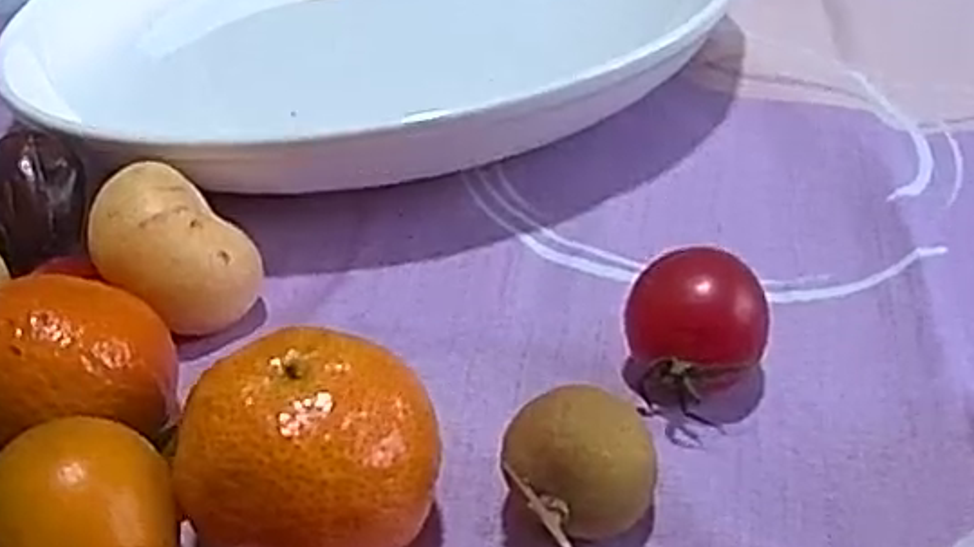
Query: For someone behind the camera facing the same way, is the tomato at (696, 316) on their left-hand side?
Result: no
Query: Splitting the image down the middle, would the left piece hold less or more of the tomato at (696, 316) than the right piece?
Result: less
